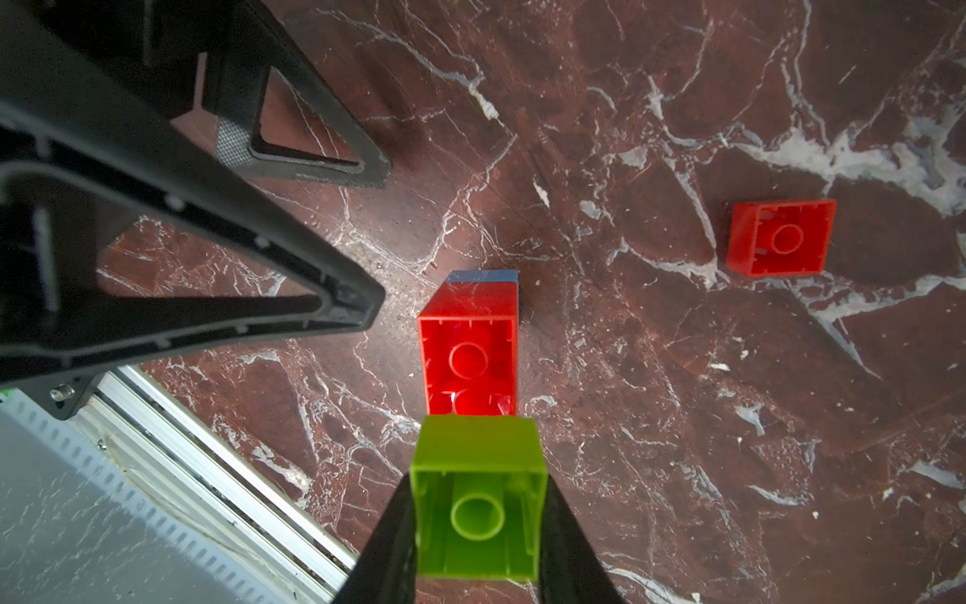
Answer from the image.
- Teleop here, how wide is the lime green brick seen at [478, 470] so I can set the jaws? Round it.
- 3 cm
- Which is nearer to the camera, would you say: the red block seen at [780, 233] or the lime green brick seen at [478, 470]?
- the lime green brick
